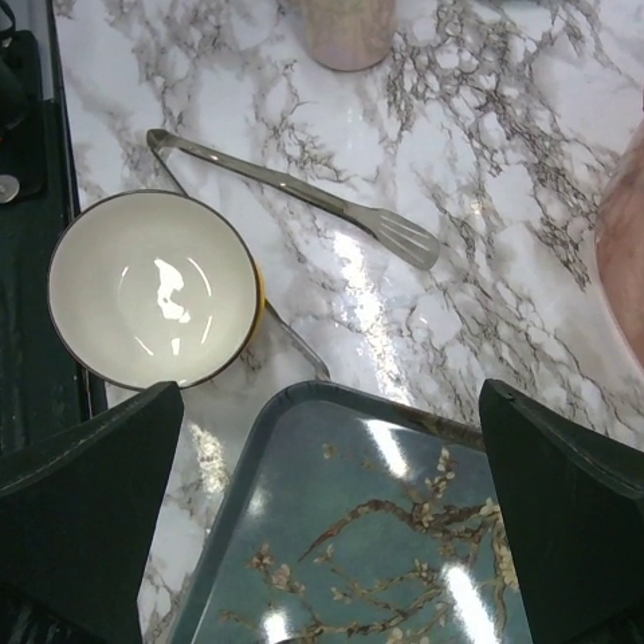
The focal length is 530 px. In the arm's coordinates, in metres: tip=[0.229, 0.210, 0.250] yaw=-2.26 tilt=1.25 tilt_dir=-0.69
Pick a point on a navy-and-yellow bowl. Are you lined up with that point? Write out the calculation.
Navy-and-yellow bowl: at (156, 287)
Going straight down, the gripper lands at: (348, 476)
Error right in the picture ≈ -0.108 m
Error up in the picture ≈ 0.098 m
Picture right, in the arm's axes = (cos(yaw), sin(yaw)) = (cos(-2.26), sin(-2.26)) = (-0.636, -0.772)
Picture up, in the arm's axes = (-sin(yaw), cos(yaw)) = (0.772, -0.636)
Move = error right × picture right + error up × picture up = -0.108 × (-0.636, -0.772) + 0.098 × (0.772, -0.636) = (0.144, 0.021) m
New position = tip + move = (0.229, 0.210) + (0.144, 0.021) = (0.373, 0.231) m
Length of the move = √(0.144² + 0.021²) = 0.146 m
Lined up (within 0.02 m)? 0.146 ≥ 0.02, so no
